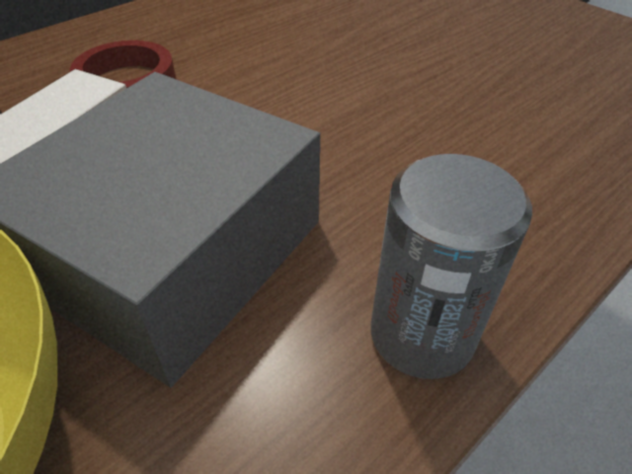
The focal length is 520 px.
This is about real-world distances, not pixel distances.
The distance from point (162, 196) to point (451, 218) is 16 centimeters.
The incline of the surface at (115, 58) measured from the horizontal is 90 deg.
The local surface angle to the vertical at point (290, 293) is 90 deg.
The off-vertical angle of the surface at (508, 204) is 90 deg.
